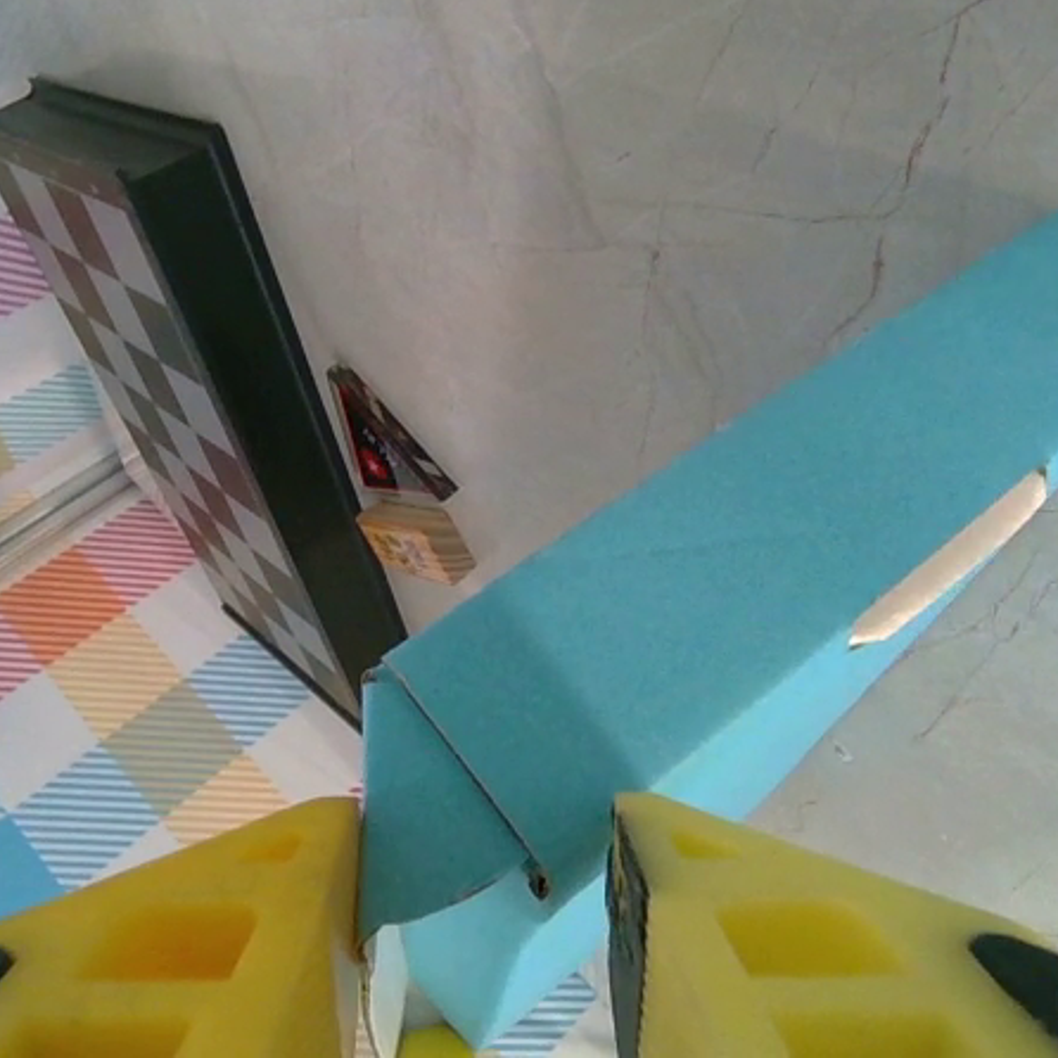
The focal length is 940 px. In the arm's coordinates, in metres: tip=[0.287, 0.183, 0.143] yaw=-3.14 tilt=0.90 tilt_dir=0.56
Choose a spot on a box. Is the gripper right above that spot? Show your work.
Box: pixel (791, 537)
Spot straight below the gripper: (556, 776)
Gap right in the picture ≈ -0.001 m
Gap up in the picture ≈ 0.002 m
Picture right, in the arm's axes = (cos(yaw), sin(yaw)) = (cos(-3.14), sin(-3.14)) = (-1.000, -0.002)
Picture up, in the arm's axes = (-sin(yaw), cos(yaw)) = (0.002, -1.000)
Move = gap right × picture right + gap up × picture up = -0.001 × (-1.000, -0.002) + 0.002 × (0.002, -1.000) = (0.001, -0.002) m
Target = tip + move = (0.287, 0.183) + (0.001, -0.002) = (0.288, 0.181) m
Length of the move = √(0.001² + (-0.002)²) = 0.002 m
Lined up (within 0.02 m)? 0.002 < 0.02, so yes
